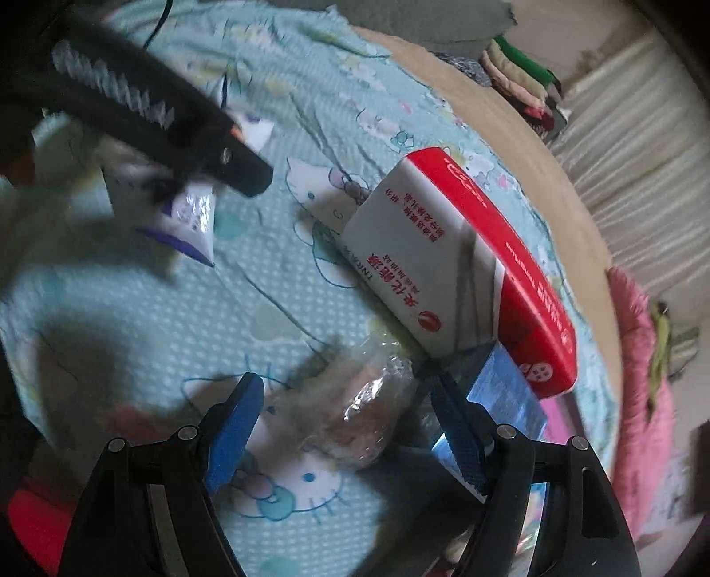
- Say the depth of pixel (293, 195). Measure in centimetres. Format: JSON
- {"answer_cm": 18.1}
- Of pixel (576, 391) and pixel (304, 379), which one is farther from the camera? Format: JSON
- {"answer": "pixel (576, 391)"}
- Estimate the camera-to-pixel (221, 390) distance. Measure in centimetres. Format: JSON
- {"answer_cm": 12.3}
